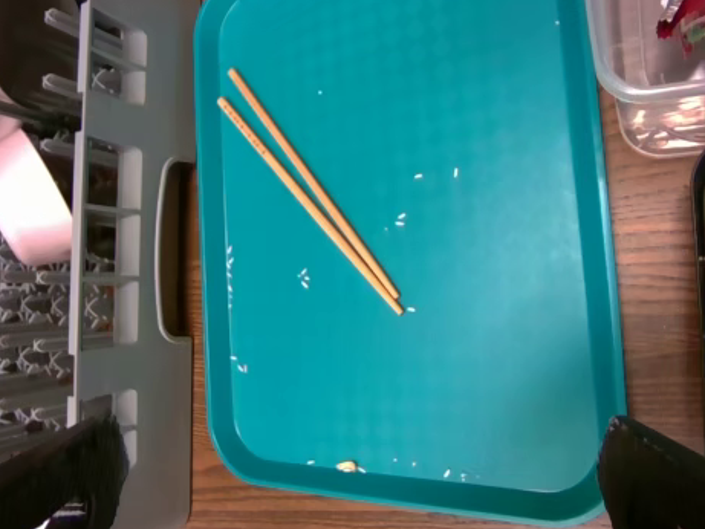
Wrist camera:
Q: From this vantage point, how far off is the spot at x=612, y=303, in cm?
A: Roughly 26.9 cm.
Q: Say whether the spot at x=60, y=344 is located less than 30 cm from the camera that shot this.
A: No.
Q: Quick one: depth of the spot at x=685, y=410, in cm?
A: Roughly 26.4 cm.
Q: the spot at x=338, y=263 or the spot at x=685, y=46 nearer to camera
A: The spot at x=685, y=46.
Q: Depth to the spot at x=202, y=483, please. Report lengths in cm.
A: Roughly 42.6 cm.
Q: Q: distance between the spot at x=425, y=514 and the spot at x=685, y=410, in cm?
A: Roughly 17.2 cm.
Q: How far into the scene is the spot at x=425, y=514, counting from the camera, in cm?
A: Roughly 33.1 cm.
